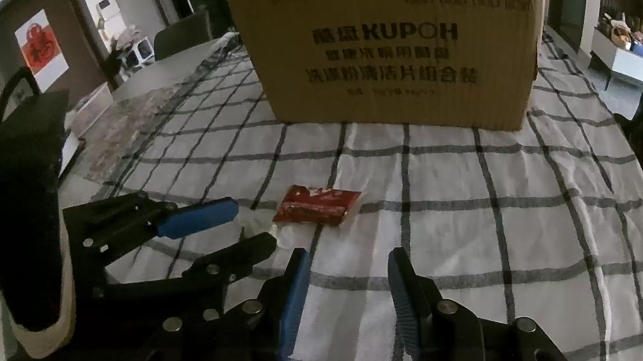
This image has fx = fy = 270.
**Tell me how wide the red snack packet is.**
2.3 centimetres

**Give me the range from the camera to the checked cloth.**
14.4 centimetres

**How far apart are the checked cloth located at (540, 223) and the red snack packet located at (328, 207) in real space, point to point?**
13.9 centimetres

